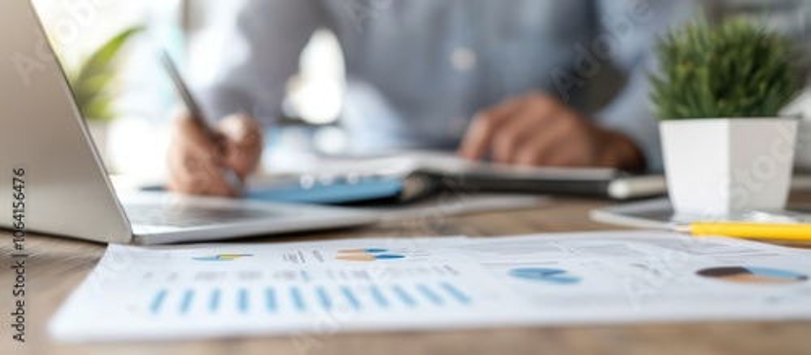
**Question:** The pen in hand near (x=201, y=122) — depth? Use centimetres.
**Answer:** I'd estimate 109.3 centimetres.

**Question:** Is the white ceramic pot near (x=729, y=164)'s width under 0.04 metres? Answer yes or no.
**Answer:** no

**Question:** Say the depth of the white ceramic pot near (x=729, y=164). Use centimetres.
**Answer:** Roughly 87.7 centimetres from the viewpoint.

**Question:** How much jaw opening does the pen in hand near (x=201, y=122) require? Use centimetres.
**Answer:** Something like 0.9 centimetres.

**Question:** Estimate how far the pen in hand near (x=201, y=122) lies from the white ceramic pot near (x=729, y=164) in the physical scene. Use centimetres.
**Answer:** That's roughly 44.1 centimetres.

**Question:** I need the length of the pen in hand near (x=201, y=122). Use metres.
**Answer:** 0.134 metres.

